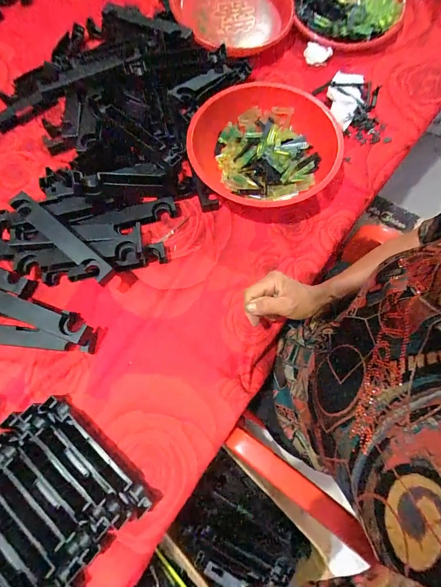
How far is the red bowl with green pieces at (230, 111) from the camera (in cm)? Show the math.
Edges: (185, 145), (343, 145)
Real size ≈ 26.9 cm
Size in pixels = 343 − 185 = 158 px
Focal length ≈ 300 px
Depth = focal length × real size / size in pixels = 300 × 26.9 / 158 = 51.1 cm
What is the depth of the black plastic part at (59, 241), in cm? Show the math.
Edges: (15, 197), (108, 278)
Real size ≈ 18.2 cm
Size in pixels = √((108 − 15)² + (278 − 197)²) = 123 px
Depth = focal length × real size / size in pixels = 300 × 18.2 / 123 = 44.4 cm
